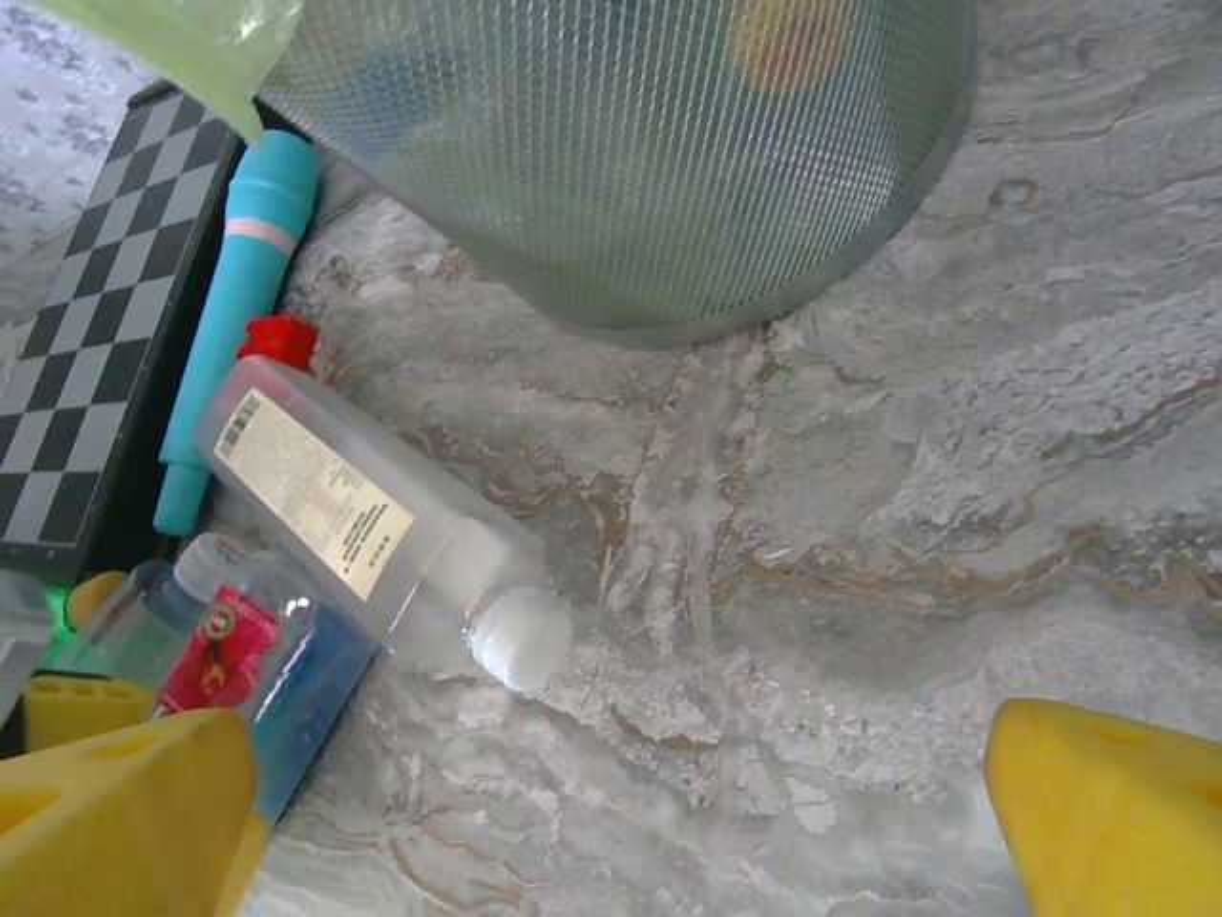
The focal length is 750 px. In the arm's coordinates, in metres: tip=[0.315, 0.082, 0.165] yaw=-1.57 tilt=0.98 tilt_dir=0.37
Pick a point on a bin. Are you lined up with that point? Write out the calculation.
Bin: at (631, 172)
Going straight down, the gripper lands at: (869, 775)
Error right in the image ~ -0.016 m
Error up in the image ~ 0.143 m
Image right, in the arm's axes = (cos(yaw), sin(yaw)) = (cos(-1.57), sin(-1.57)) = (0.001, -1.000)
Image up, in the arm's axes = (-sin(yaw), cos(yaw)) = (1.000, 0.001)
Move = error right * image right + error up * image up = -0.016 * (0.001, -1.000) + 0.143 * (1.000, 0.001) = (0.143, 0.016) m
Goal = tip + move = (0.315, 0.082) + (0.143, 0.016) = (0.458, 0.098) m
Length of the move = sqrt(0.143**2 + 0.016**2) = 0.144 m
Lined up (within 0.02 m)? 0.144 >= 0.02, so no
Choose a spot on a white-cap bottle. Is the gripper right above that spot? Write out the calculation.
White-cap bottle: at (365, 518)
Going straight down, the gripper lands at: (869, 775)
Error right in the image ~ -0.144 m
Error up in the image ~ 0.085 m
Image right, in the arm's axes = (cos(yaw), sin(yaw)) = (cos(-1.57), sin(-1.57)) = (0.001, -1.000)
Image up, in the arm's axes = (-sin(yaw), cos(yaw)) = (1.000, 0.001)
Move = error right * image right + error up * image up = -0.144 * (0.001, -1.000) + 0.085 * (1.000, 0.001) = (0.085, 0.144) m
Goal = tip + move = (0.315, 0.082) + (0.085, 0.144) = (0.400, 0.226) m
Length of the move = sqrt(0.085**2 + 0.144**2) = 0.167 m
Lined up (within 0.02 m)? 0.167 >= 0.02, so no
